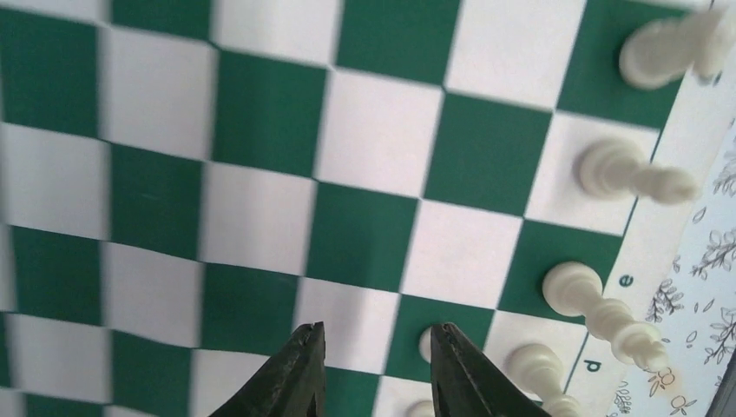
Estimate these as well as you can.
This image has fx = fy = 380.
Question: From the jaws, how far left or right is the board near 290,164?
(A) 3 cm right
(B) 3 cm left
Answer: B

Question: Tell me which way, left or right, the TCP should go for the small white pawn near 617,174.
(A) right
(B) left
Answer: A

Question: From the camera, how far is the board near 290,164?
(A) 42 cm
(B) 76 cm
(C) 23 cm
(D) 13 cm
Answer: D

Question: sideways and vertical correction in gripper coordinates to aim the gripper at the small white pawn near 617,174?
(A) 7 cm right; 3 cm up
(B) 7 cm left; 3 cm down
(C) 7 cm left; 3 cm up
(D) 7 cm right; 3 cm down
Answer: A

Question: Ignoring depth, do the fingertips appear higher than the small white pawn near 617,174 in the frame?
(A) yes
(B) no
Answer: B

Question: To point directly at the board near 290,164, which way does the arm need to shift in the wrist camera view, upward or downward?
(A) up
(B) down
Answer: A

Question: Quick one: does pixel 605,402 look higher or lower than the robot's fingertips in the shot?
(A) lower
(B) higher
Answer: A

